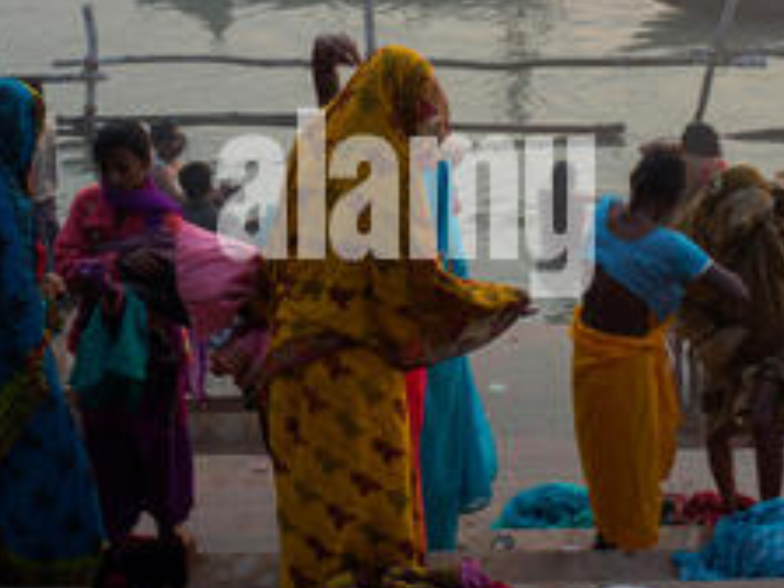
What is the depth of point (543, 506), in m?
5.113
